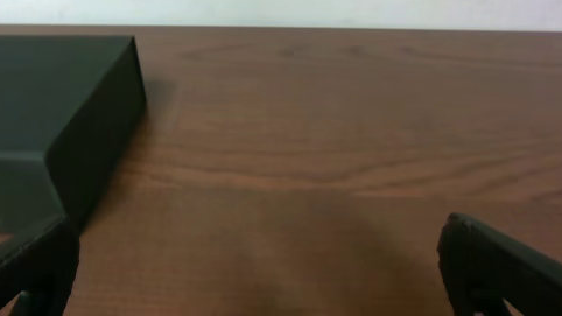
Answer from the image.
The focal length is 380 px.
The lateral move that lines the hand up with the box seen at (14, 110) is 174 millimeters to the left.
To be level with the box, the gripper must still advance 172 millimeters.
